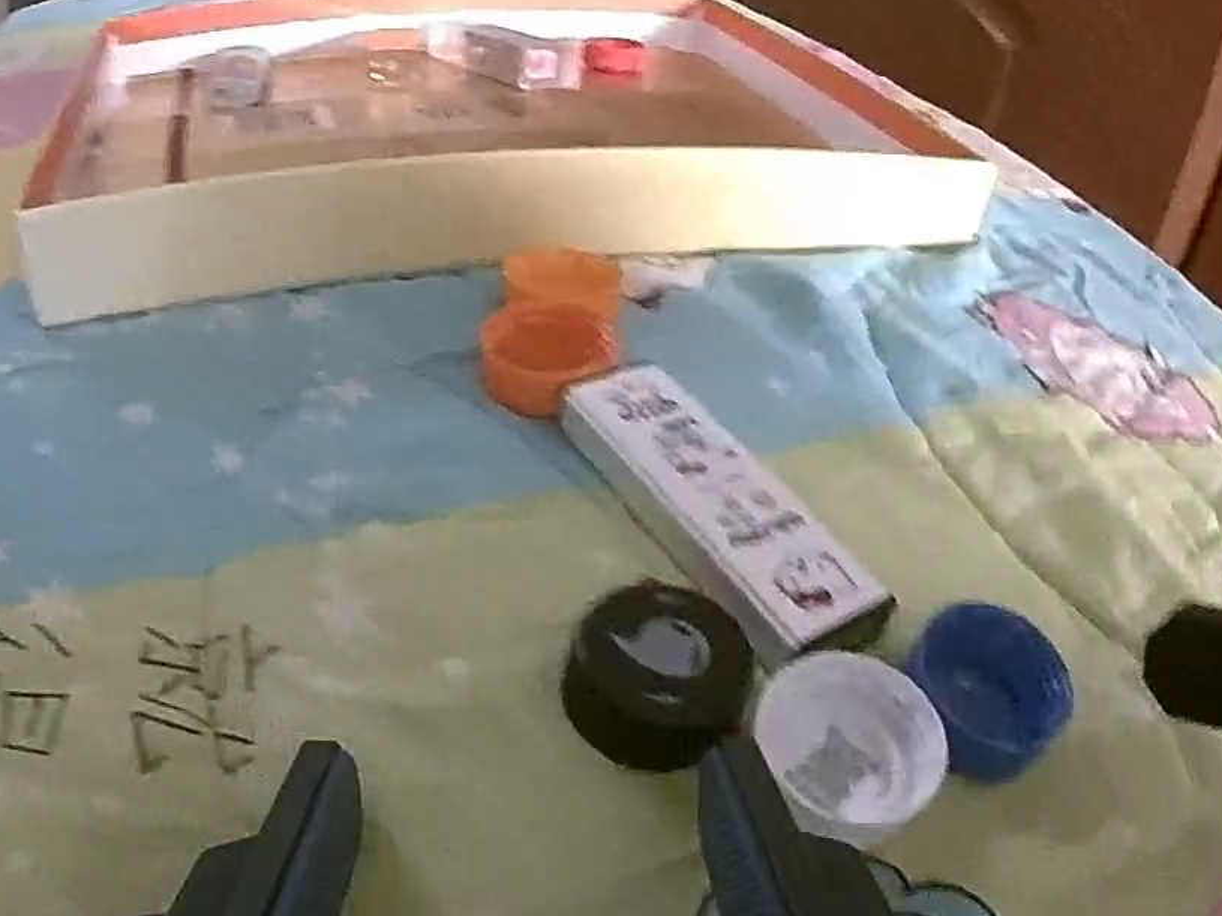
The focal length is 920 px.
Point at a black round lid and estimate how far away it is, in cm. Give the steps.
Location: (658, 670)
Edges: (568, 655), (747, 700)
Size in the image = √((747 − 568)² + (700 − 655)²) = 185 px
Physical size ≈ 2.8 cm
Distance from the camera = focal length × physical size / size in the image = 920 × 2.8 / 185 = 13.9 cm
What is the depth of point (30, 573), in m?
0.150
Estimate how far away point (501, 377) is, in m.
0.195
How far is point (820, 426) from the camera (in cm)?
20.2
